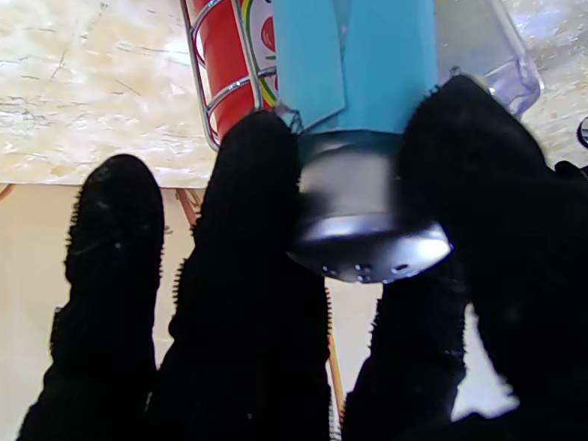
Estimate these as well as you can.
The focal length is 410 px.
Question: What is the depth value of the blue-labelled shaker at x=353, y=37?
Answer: Looking through the camera, the blue-labelled shaker at x=353, y=37 is about 9.4 centimeters away.

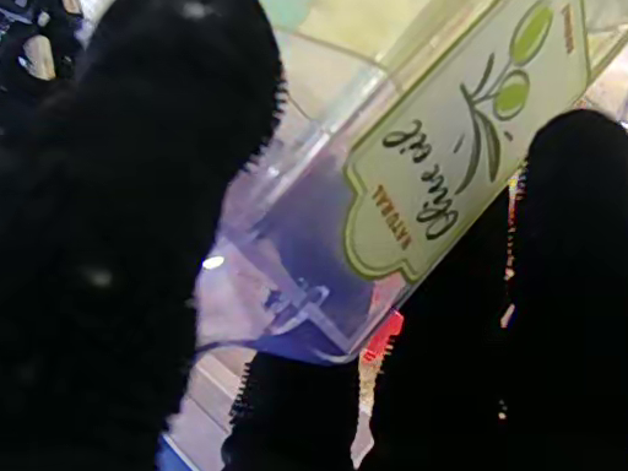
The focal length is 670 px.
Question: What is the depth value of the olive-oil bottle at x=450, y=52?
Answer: Looking through the camera, the olive-oil bottle at x=450, y=52 is about 10.4 centimeters away.

